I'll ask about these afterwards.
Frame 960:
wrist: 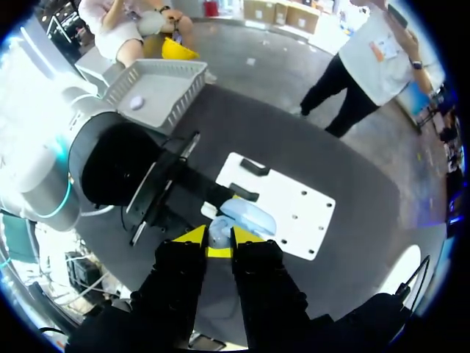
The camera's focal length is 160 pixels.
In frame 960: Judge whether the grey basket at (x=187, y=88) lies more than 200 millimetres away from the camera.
yes

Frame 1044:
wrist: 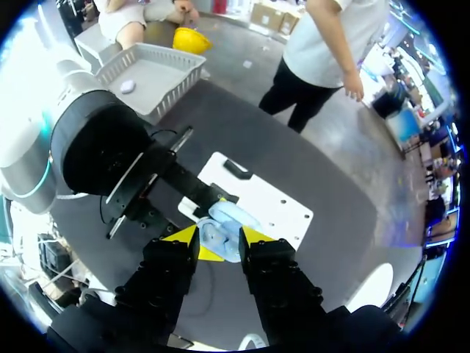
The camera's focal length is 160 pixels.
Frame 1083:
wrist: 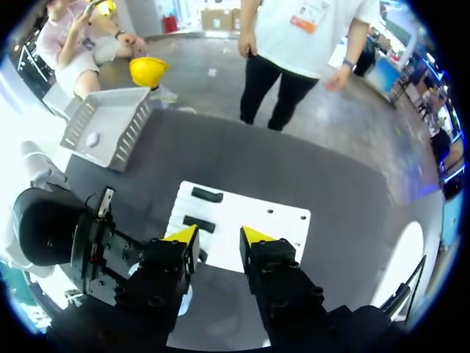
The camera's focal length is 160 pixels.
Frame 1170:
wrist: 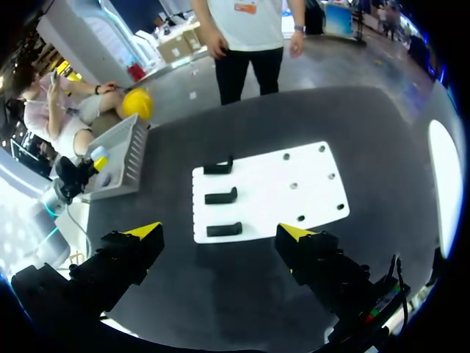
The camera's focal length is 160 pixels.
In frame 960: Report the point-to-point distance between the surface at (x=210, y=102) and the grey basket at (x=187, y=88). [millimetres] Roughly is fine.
approx. 90 millimetres

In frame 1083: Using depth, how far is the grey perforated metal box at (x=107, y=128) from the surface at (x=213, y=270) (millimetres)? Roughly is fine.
approx. 516 millimetres

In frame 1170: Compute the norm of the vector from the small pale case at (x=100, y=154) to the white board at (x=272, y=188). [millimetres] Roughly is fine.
approx. 426 millimetres

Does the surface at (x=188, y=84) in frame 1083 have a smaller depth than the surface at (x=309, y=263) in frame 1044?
no

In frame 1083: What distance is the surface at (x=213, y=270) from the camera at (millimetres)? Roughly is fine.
approx. 273 millimetres

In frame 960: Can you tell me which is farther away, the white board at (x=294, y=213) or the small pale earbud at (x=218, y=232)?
the white board

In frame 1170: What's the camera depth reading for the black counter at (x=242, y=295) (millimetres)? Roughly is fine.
approx. 211 millimetres

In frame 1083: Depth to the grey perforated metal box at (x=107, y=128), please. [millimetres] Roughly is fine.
approx. 390 millimetres

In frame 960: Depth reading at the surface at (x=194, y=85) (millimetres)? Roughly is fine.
approx. 377 millimetres

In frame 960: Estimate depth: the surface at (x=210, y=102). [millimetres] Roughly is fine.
approx. 412 millimetres

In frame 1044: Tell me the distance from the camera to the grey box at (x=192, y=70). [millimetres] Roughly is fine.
approx. 333 millimetres

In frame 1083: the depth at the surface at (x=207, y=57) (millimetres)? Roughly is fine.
approx. 1640 millimetres

